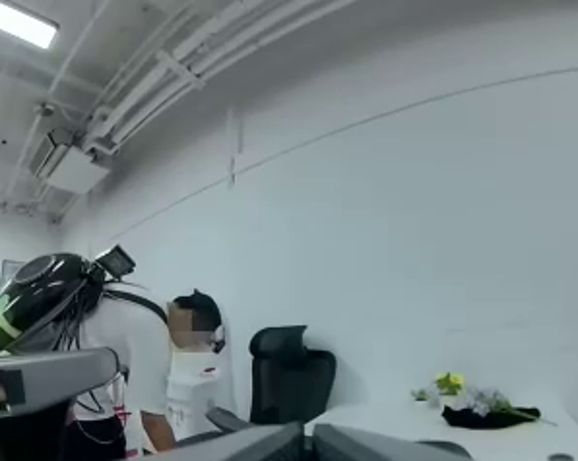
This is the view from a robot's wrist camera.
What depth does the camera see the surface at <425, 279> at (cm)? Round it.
113 centimeters
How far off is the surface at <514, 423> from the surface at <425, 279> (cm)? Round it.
64 centimeters
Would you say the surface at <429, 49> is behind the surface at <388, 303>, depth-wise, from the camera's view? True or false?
True
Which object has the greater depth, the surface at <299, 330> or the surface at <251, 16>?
The surface at <251, 16>
